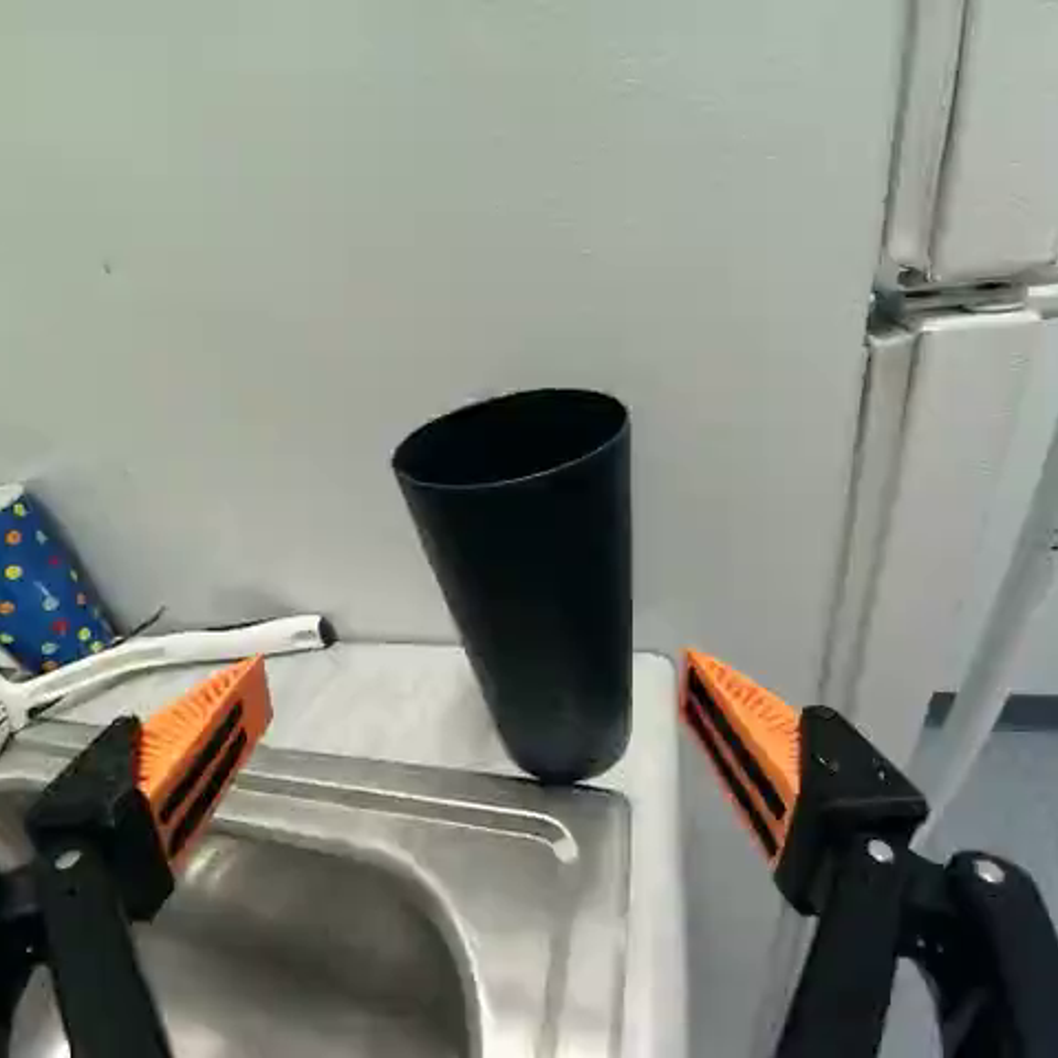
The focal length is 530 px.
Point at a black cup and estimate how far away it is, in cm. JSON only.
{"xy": [516, 483], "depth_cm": 15.8}
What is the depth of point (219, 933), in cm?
34.8
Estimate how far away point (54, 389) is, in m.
0.339
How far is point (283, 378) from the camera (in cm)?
28.6
